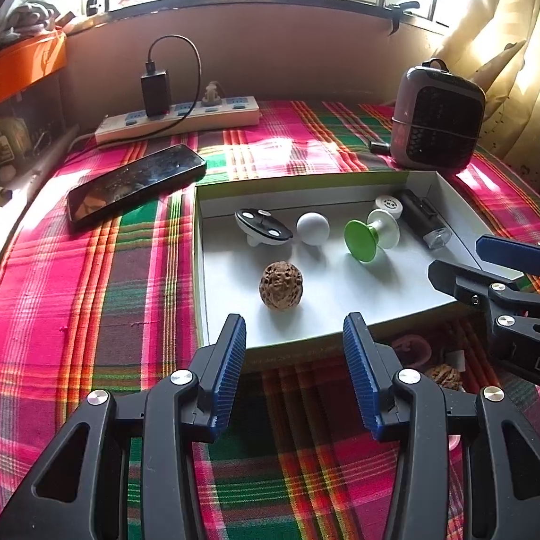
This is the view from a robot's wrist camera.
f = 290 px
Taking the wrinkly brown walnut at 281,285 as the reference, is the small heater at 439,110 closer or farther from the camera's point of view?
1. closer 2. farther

2

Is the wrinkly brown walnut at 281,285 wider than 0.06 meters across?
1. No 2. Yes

1

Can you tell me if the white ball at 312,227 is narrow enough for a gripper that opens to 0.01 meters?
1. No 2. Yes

1

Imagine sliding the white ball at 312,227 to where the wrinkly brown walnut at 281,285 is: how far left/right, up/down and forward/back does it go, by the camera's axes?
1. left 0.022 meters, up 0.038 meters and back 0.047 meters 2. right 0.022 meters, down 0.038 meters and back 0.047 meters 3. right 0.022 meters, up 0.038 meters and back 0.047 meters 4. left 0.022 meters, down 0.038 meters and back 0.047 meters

4

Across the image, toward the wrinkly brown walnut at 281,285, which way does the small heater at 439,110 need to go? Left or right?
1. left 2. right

1

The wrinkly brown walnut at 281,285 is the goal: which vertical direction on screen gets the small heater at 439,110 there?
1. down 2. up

1

